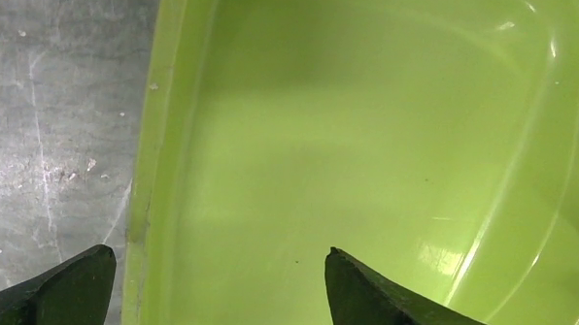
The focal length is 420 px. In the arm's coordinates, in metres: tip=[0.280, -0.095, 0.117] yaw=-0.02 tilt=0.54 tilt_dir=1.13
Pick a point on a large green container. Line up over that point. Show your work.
Large green container: at (397, 111)
Going straight down, the gripper lands at: (181, 165)
Gap right in the picture ≈ 0.135 m
Gap up in the picture ≈ 0.029 m
Picture right, in the arm's axes = (cos(yaw), sin(yaw)) = (cos(-0.02), sin(-0.02)) = (1.000, -0.020)
Picture up, in the arm's axes = (-sin(yaw), cos(yaw)) = (0.020, 1.000)
Move = gap right · picture right + gap up · picture up = 0.135 · (1.000, -0.020) + 0.029 · (0.020, 1.000) = (0.136, 0.026) m
New position = tip + move = (0.280, -0.095) + (0.136, 0.026) = (0.416, -0.069) m
Length of the move = √(0.136² + 0.026²) = 0.138 m
Lined up to begin with (within 0.02 m)? 0.138 ≥ 0.02, so no
